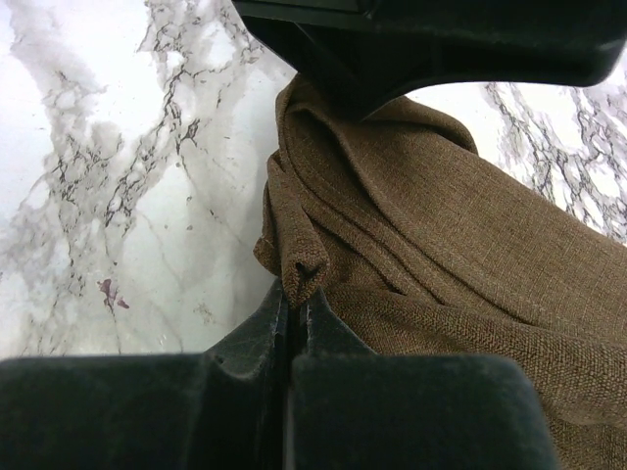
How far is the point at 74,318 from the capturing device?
0.134 m

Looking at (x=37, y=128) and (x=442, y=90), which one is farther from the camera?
(x=442, y=90)

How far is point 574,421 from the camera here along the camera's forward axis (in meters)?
0.136

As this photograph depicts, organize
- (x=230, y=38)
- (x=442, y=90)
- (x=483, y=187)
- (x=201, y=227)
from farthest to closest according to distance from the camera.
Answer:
1. (x=442, y=90)
2. (x=230, y=38)
3. (x=483, y=187)
4. (x=201, y=227)

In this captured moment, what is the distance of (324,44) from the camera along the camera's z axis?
0.391 ft

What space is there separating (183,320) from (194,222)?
0.141 feet

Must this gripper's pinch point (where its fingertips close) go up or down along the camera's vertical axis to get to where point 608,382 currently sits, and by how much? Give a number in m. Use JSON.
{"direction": "down", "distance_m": 0.028}

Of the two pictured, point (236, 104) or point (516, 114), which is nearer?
point (236, 104)

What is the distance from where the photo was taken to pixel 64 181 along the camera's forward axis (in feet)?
0.519

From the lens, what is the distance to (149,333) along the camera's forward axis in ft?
0.450

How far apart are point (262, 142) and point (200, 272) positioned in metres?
0.077

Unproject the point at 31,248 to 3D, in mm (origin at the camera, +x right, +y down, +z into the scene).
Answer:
(-106, 4, 142)

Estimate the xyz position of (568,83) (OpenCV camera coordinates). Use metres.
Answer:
(0.051, -0.031, 0.077)

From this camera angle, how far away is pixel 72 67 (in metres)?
0.190

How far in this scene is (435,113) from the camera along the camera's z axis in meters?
0.191

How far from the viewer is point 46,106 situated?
17.4 centimetres

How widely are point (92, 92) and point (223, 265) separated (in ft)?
0.367

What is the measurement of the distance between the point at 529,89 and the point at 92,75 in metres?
0.290

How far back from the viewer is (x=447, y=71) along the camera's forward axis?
10.0 cm

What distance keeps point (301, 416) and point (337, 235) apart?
0.133 m

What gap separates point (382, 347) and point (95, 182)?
0.136 m

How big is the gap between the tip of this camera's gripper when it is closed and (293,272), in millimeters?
36

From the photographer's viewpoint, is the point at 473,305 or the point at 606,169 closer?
the point at 473,305

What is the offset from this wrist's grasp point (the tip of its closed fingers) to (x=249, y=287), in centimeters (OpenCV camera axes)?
(-2.1, 0.1, 0.6)

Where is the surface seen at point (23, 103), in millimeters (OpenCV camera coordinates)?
(-133, -61, 172)

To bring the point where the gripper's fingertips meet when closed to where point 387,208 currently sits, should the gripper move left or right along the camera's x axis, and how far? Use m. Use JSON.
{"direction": "right", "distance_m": 0.037}

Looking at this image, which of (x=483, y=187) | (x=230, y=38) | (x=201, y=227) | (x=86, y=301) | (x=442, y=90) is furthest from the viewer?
(x=442, y=90)
